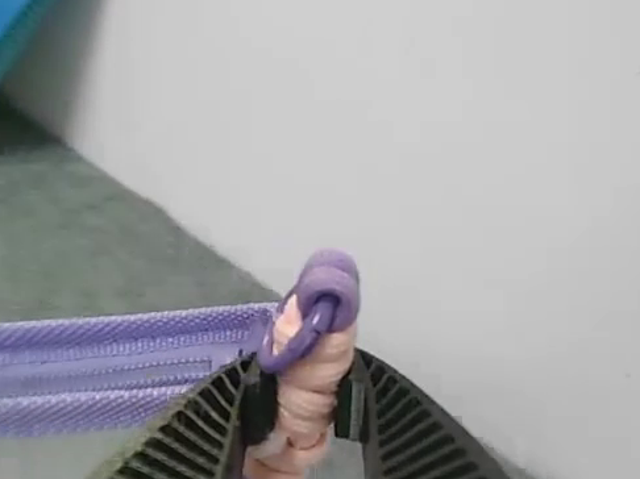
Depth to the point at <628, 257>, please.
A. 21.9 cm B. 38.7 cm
B

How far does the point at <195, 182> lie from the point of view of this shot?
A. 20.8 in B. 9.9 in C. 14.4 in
A

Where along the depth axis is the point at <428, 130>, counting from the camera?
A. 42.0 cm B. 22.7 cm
A

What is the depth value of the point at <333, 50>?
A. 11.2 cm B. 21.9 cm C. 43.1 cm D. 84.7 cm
C

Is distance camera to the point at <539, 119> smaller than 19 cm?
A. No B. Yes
A

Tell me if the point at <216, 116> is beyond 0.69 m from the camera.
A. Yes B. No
B

